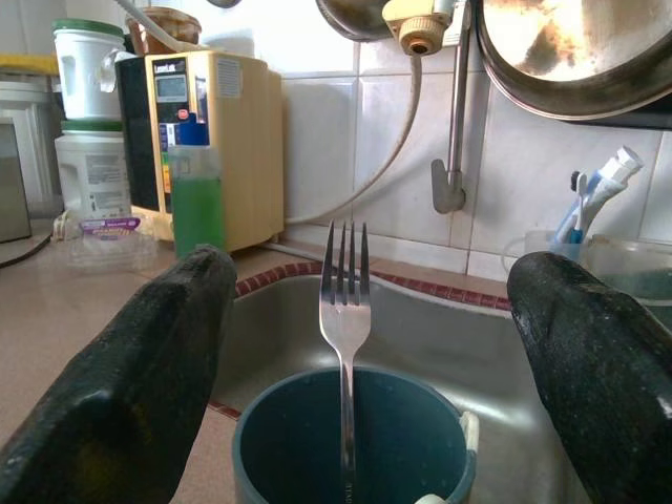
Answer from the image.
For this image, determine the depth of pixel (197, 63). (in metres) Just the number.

0.548

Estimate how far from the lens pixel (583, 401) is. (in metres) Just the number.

0.071

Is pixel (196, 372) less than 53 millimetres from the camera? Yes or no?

No.

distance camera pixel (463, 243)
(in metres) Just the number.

0.609

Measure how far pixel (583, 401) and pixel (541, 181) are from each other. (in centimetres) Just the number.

52.9

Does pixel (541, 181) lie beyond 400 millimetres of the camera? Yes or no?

Yes.

